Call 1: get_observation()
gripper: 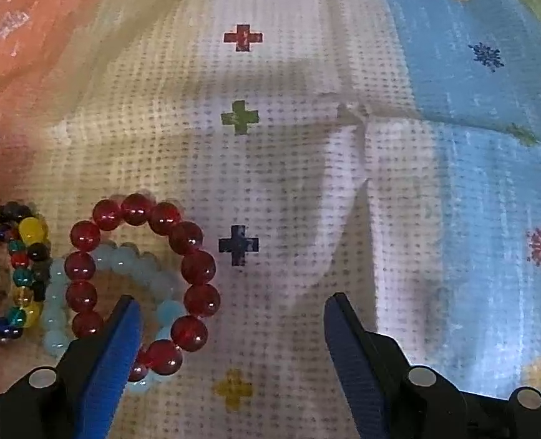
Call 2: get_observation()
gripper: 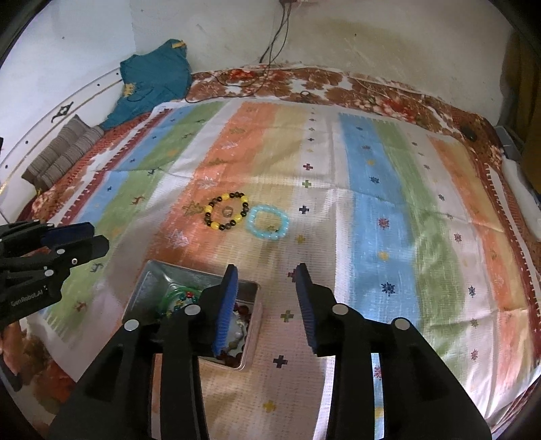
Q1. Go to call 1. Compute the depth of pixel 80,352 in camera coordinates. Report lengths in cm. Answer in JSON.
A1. {"result_cm": 8.2}

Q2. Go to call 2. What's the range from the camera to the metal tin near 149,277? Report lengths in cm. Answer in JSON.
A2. {"result_cm": 21.1}

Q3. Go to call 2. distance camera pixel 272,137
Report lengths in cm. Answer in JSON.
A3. {"result_cm": 47.5}

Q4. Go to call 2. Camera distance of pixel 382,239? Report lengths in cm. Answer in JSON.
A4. {"result_cm": 29.5}

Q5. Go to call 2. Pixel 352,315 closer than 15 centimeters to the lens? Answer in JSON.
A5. {"result": true}

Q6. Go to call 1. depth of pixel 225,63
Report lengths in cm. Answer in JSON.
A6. {"result_cm": 18.0}

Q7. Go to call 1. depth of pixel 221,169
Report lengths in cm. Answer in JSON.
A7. {"result_cm": 16.1}

